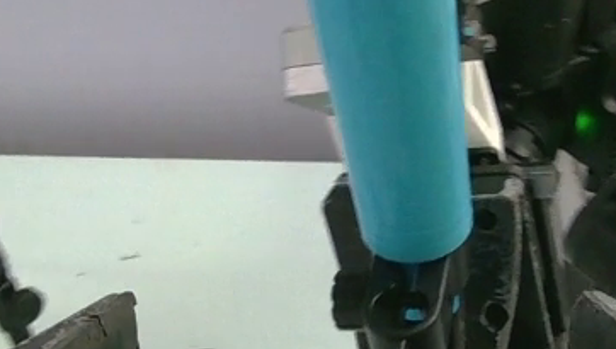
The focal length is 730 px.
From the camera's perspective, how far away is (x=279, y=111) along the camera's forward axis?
81.6 cm

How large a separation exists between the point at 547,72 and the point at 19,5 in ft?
2.135

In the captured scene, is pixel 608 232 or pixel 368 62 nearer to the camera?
pixel 368 62

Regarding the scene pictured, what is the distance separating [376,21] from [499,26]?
14.8cm

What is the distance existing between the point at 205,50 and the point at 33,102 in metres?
0.222

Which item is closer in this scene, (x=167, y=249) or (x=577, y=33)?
(x=577, y=33)

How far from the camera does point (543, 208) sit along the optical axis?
0.242 metres

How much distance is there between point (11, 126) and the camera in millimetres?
886

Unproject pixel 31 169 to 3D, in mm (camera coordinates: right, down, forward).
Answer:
(-293, -4, 804)

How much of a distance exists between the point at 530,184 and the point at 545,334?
0.061 metres

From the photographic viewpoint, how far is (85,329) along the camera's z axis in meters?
0.122

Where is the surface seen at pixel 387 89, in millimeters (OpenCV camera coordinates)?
(17, -18, 158)

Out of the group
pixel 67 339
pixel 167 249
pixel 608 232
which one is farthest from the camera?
pixel 167 249

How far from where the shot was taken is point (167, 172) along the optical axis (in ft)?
2.562

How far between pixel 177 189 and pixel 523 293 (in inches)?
21.53

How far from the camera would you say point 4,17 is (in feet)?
2.637

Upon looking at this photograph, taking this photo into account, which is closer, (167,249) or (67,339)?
(67,339)

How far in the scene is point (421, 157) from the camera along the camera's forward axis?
170mm

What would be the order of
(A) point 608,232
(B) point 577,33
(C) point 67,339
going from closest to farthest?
(C) point 67,339
(B) point 577,33
(A) point 608,232

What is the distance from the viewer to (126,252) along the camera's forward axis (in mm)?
680

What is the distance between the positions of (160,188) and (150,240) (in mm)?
82

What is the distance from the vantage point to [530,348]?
0.257m

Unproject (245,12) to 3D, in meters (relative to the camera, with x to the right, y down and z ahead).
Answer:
(-0.061, -0.162, 0.756)
